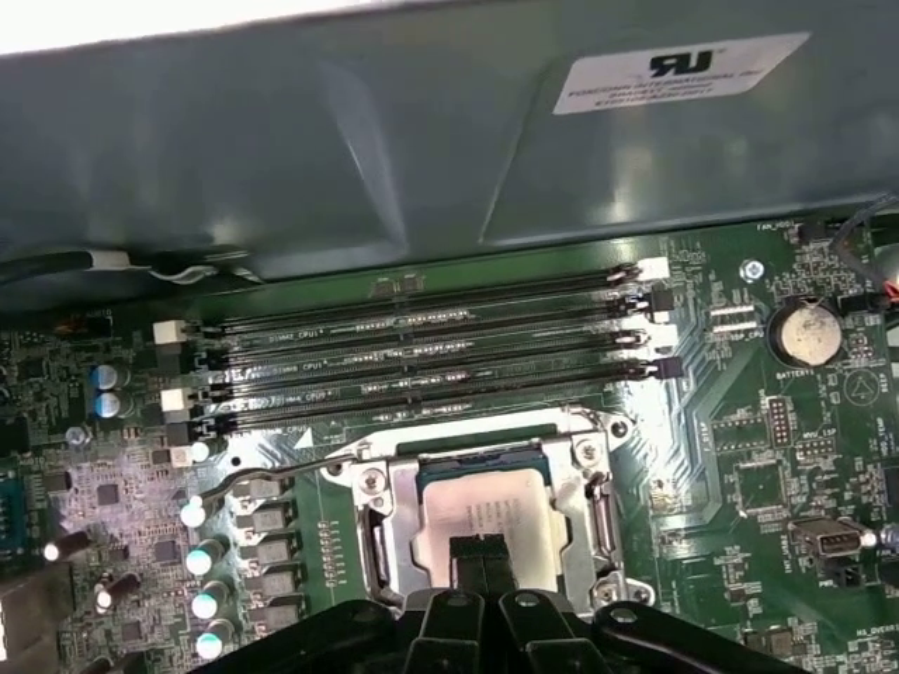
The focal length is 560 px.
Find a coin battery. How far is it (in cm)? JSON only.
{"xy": [806, 333], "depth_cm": 18.0}
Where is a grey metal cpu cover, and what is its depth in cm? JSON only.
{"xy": [382, 530], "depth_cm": 17.7}
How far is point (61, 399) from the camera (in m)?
0.181
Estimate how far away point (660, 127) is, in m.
0.094
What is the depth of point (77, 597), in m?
0.179
